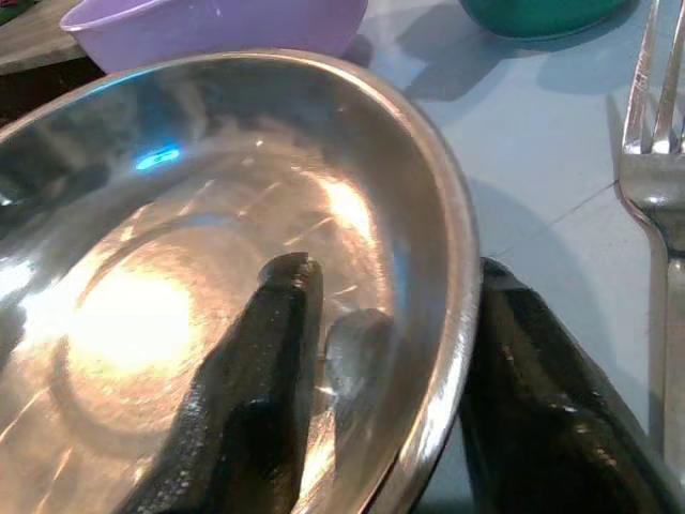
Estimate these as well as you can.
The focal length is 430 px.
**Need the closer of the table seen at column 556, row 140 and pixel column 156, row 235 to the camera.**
table seen at column 556, row 140

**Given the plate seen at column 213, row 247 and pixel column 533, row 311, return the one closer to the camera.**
pixel column 533, row 311

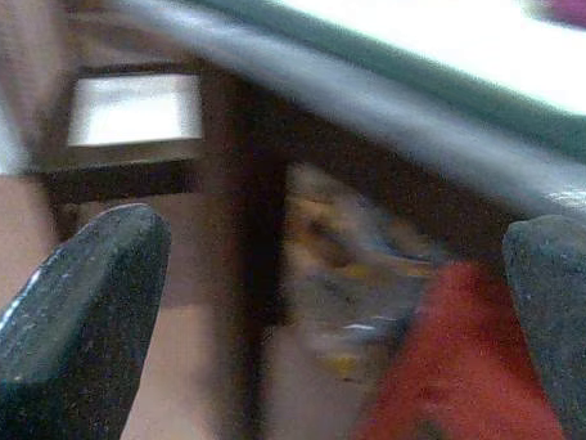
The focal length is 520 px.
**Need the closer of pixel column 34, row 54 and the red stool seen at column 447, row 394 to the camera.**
red stool seen at column 447, row 394

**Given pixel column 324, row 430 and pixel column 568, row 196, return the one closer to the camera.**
pixel column 568, row 196

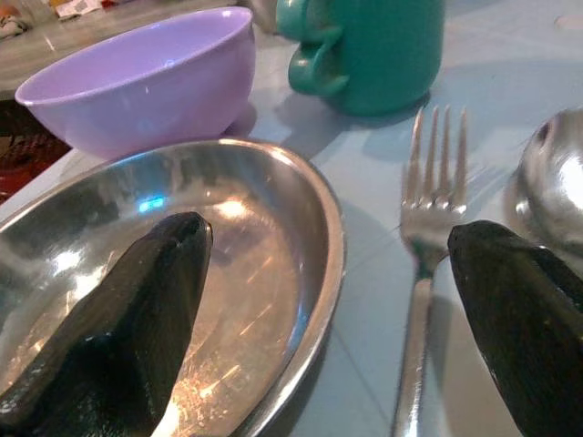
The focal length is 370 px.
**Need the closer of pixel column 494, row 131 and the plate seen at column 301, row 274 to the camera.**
plate seen at column 301, row 274

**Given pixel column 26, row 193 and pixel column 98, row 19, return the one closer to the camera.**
pixel column 26, row 193

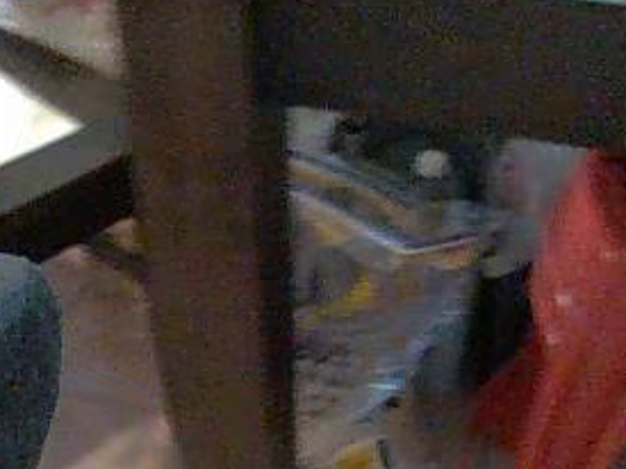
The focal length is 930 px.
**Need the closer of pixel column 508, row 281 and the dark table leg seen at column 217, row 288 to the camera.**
dark table leg seen at column 217, row 288

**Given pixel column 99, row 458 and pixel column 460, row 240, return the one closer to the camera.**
pixel column 460, row 240

